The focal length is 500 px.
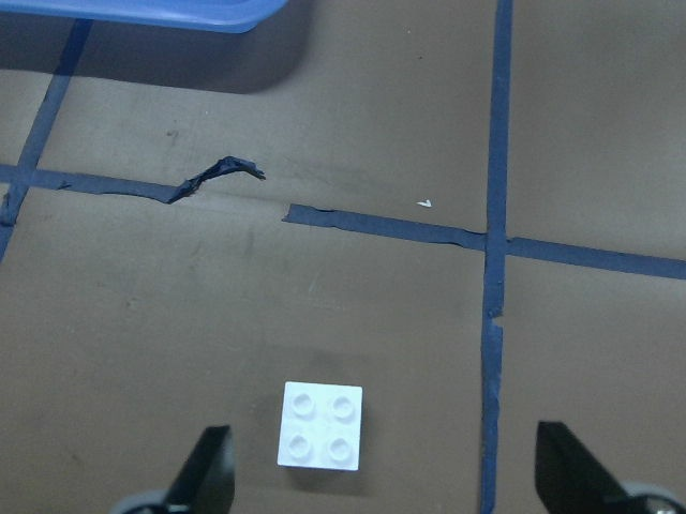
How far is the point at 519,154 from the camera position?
0.867ft

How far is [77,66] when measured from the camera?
27.2 centimetres

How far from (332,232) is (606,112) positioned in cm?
16.7

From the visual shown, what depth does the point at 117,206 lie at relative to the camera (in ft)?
0.811

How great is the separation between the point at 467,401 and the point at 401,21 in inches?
8.43

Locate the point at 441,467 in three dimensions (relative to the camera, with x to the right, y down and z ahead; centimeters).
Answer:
(4.1, 9.0, 21.3)

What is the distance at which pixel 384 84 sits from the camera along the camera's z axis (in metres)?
0.276

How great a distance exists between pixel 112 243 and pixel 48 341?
0.052 metres

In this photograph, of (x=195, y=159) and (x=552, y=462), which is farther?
(x=195, y=159)

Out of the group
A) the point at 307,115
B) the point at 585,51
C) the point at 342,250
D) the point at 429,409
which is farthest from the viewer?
the point at 585,51

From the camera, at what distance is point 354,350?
22.8 centimetres

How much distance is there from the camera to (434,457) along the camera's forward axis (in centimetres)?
21.4

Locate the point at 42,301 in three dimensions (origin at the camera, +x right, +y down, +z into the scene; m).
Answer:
(-0.140, 0.021, 0.230)

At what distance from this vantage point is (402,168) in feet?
0.851

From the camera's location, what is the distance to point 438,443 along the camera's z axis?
0.216m

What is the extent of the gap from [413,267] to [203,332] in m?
0.103

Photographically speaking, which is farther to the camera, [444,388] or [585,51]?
[585,51]

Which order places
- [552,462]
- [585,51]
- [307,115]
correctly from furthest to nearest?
1. [585,51]
2. [307,115]
3. [552,462]

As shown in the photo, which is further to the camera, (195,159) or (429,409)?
(195,159)

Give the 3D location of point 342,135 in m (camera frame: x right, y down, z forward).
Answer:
(-0.001, -0.065, 0.264)

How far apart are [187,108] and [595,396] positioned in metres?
0.247

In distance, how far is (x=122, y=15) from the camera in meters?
0.245

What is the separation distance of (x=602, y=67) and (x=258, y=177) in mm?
206
